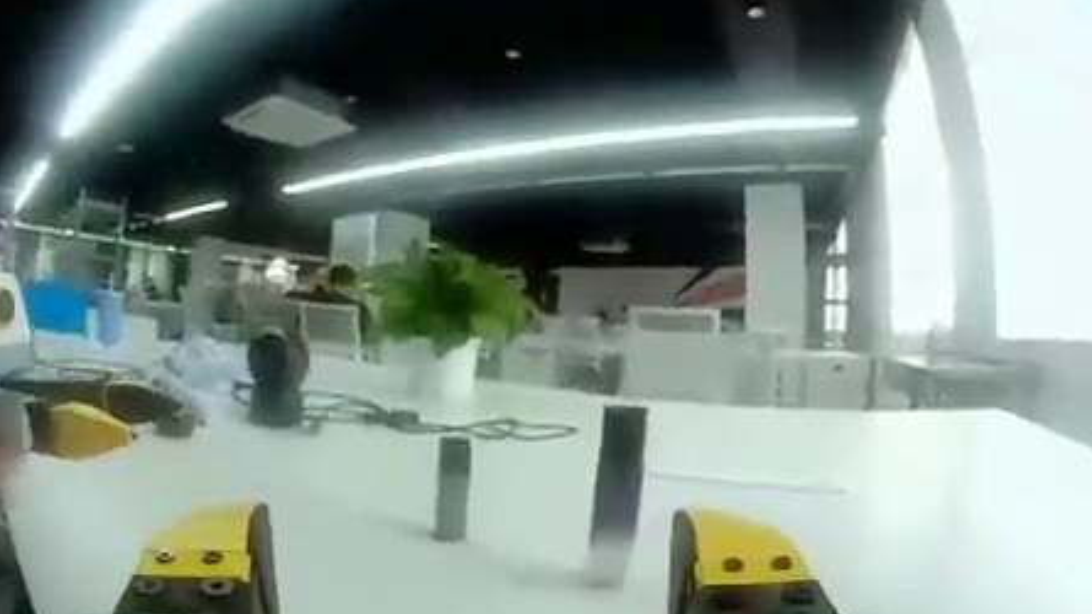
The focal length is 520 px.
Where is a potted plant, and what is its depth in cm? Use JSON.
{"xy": [447, 300], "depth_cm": 100.7}
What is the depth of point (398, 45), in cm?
313.5
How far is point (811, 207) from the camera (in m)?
4.438
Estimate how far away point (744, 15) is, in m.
2.469
